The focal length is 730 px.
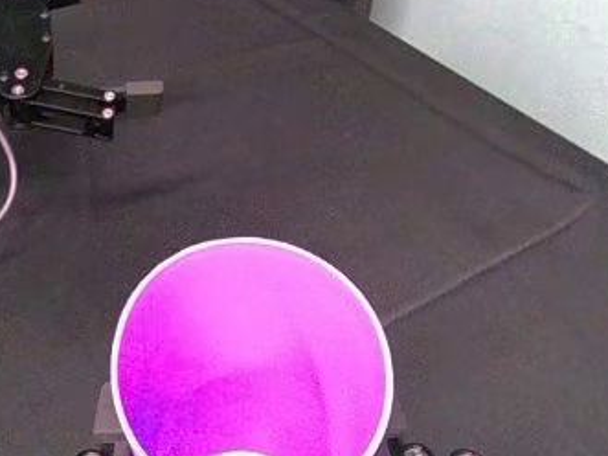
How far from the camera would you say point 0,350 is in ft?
1.124

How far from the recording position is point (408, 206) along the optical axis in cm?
45.1

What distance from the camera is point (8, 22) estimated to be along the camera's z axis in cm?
32.9

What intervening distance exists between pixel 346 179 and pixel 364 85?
0.115 metres

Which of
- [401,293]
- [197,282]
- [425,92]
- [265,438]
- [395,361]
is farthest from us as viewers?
[425,92]

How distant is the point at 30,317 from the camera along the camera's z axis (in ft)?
1.178

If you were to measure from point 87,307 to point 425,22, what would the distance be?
72.2 cm

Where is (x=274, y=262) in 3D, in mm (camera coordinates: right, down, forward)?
(-7, 8, 176)

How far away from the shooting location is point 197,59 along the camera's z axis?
0.562 metres

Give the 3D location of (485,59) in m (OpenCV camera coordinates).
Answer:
(0.218, -0.205, 0.904)

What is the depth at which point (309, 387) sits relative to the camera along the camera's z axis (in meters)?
0.192

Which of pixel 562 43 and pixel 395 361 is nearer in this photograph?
pixel 395 361

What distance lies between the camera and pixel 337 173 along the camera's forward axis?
0.469 metres

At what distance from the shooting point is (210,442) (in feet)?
0.698

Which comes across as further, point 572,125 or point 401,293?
point 572,125

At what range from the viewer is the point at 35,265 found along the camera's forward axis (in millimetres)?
385

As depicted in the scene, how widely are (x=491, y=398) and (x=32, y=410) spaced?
0.690 ft

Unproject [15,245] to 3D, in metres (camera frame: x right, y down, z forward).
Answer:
(-0.164, 0.010, 0.395)

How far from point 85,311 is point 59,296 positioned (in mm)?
18

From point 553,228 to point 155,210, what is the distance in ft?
0.766

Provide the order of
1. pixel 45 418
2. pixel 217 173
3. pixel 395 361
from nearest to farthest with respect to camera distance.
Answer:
1. pixel 45 418
2. pixel 395 361
3. pixel 217 173

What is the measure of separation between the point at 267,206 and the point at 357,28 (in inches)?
9.76

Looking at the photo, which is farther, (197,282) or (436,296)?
(436,296)
